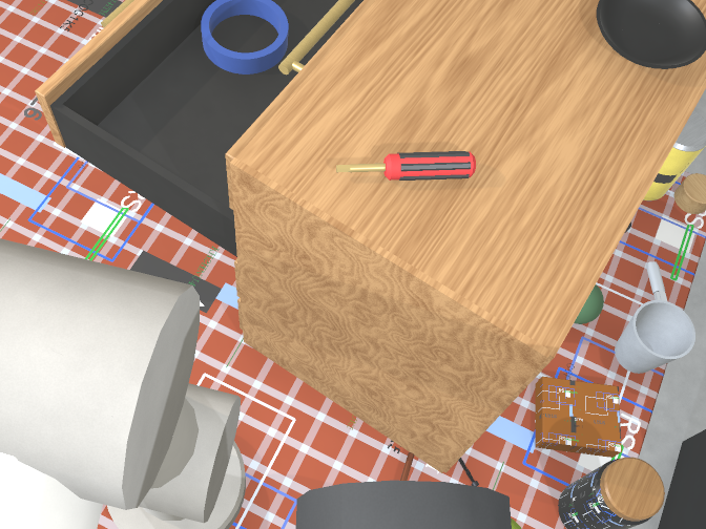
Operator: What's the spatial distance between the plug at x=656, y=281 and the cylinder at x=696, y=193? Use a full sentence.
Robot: The Euclidean distance from the plug at x=656, y=281 to the cylinder at x=696, y=193 measures 13.8 centimeters.
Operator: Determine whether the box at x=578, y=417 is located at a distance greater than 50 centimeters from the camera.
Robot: yes
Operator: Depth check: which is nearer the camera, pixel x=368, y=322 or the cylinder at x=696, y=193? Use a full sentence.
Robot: Of pixel x=368, y=322 and the cylinder at x=696, y=193, the shallower in depth is pixel x=368, y=322.
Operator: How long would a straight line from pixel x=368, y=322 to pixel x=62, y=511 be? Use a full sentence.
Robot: Pixel x=368, y=322 and pixel x=62, y=511 are 36.0 centimeters apart.
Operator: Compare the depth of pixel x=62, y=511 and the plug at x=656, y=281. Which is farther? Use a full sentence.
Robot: Of the pair pixel x=62, y=511 and the plug at x=656, y=281, the one farther out is the plug at x=656, y=281.
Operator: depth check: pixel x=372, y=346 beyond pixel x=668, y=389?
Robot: no
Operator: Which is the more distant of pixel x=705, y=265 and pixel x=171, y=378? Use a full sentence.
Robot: Comparing pixel x=171, y=378 and pixel x=705, y=265, the more distant object is pixel x=705, y=265.
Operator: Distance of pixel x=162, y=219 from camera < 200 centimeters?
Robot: yes
